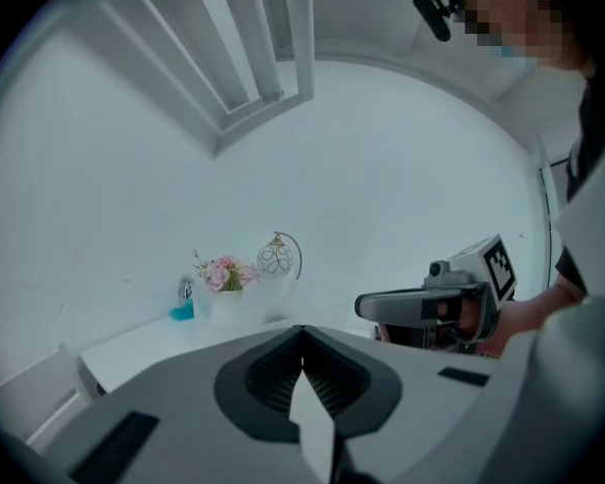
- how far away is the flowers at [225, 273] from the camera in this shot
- 28.4 cm
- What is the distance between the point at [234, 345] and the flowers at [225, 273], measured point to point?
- 24.2 cm
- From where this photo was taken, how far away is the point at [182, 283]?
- 58.7 cm
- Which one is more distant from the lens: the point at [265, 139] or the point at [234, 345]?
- the point at [265, 139]
